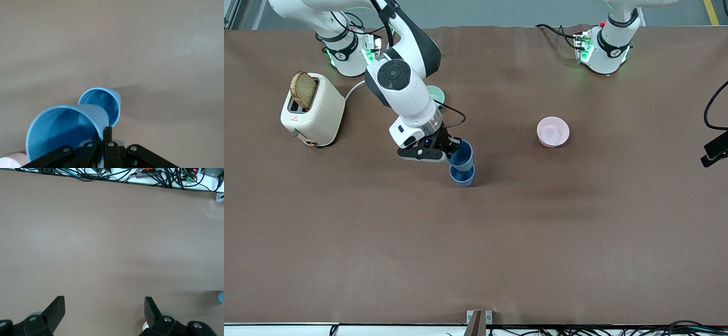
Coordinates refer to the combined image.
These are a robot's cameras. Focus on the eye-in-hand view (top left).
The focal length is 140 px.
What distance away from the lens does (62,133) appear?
19.0 cm

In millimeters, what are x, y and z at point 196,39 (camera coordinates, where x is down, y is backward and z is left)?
(-101, -303, -188)

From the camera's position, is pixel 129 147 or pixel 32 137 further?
pixel 32 137

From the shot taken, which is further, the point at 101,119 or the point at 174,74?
the point at 174,74

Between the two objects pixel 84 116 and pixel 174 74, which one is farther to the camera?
pixel 174 74

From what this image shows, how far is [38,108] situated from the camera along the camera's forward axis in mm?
394

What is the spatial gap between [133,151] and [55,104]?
1.082 ft

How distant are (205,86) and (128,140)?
0.23 meters

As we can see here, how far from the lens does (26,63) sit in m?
0.39

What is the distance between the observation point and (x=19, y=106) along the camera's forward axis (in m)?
0.41

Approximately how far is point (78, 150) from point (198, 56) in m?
0.32

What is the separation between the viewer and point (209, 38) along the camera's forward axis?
0.974ft

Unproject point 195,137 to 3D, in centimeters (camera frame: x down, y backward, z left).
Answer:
(12.6, -31.9, -19.7)

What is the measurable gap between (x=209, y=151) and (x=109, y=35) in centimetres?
36.8

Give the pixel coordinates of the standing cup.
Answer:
(101, 103)

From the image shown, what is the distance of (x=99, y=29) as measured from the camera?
1.133ft

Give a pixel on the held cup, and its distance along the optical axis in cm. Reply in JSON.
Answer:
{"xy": [65, 129], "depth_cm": 19.4}

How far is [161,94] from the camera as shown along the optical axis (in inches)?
12.91

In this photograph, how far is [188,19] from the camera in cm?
30.3
